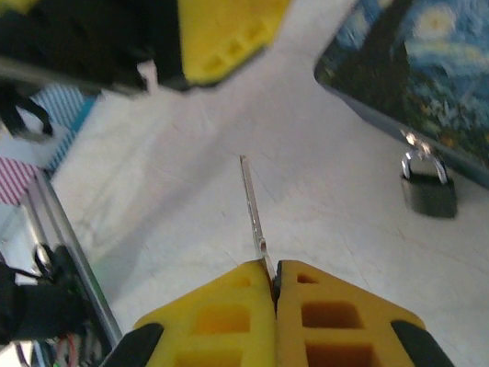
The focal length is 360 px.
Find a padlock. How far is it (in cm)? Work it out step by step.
Pixel: (430, 192)
Endpoints: (403, 186), (453, 182)
Span in pixels = √((453 − 403)² + (186 − 182)²) = 50 px
Physical span ≈ 3.0 cm
Distance from the camera = focal length × physical span ÷ span in pixels = 360 × 3.0 ÷ 50 = 21.6 cm
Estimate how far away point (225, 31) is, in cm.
14.7
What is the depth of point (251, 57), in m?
0.16
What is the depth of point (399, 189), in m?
0.26
